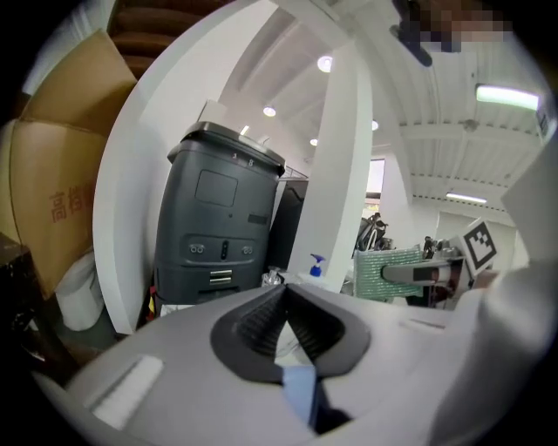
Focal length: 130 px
1. How far is the white column @ (344,165) from where the picture was taken, in cm? Return JSON.
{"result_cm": 50.5}
2. How far is the dark grey bin @ (218,227) to the white column @ (344,165), in cm? Return JSON.
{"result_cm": 59.2}
3. For this image, determine the depth of the dark grey bin @ (218,227). Report lengths in cm. Return JSON.
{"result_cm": 50.6}
